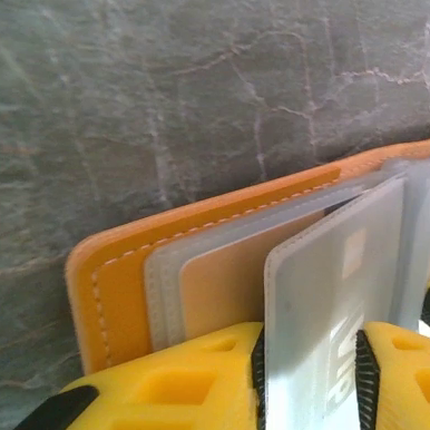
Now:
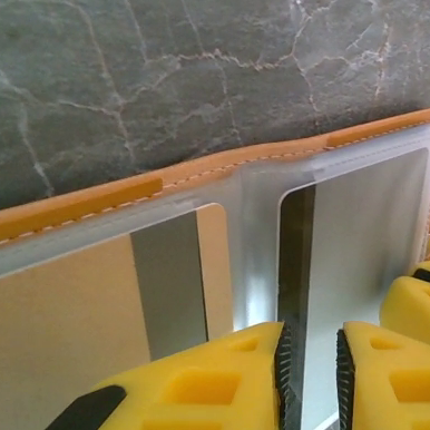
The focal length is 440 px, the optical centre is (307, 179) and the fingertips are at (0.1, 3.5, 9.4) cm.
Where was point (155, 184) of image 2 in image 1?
[336, 172]
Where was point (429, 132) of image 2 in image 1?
out of view
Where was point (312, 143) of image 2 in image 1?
out of view
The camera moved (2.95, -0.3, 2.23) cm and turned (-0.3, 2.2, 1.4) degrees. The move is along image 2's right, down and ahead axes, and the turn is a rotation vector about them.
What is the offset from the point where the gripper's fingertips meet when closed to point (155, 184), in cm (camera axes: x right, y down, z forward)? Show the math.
Same point in image 1: (336, 172)
Lens distortion: small
Without the rotation = (336, 172) rotated by (0.3, -2.2, -1.4) degrees = (319, 169)
Shift in x = 319 - 155 = 164 px
Pixels from centre = 319 - 307 = 12 px
Depth = (focal length · move right - pixels from centre · move ahead) / shift = (440 · 2.95 - 12 · 2.23) / 164 = (1298 - 26.76) / 164 = 1271.24 / 164 = 7.8 cm
Right of the camera = (x - centre x) · depth / focal length = (155 - 307) · 7.8 / 440 = -2.7 cm
Down from the camera = (y - centre y) · depth / focal length = (184 - 179) · 7.8 / 440 = 0.1 cm
From the fingertips = (right, down, depth) - fingertips = (-2.7, 0.1, 7.8) - (0.1, 3.5, 9.4) = (-2.8, -3.4, -1.6) cm
Would closing now pinch that exact spot? no
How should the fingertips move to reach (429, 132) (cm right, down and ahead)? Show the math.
Same point in image 1: out of view, so can't triangulate
Depth by eye ≈ 12.7 cm
Right of the camera = (x - centre x) · depth / focal length = (429 - 307) · 12.7 / 440 = 3.5 cm
Down from the camera = (y - centre y) · depth / focal length = (132 - 179) · 12.7 / 440 = -1.4 cm
From the fingertips = (right, down, depth) - fingertips = (3.5, -1.4, 12.7) - (0.1, 3.5, 9.4) = (3.4, -4.9, 3.3) cm
Would closing now pinch that exact spot? no
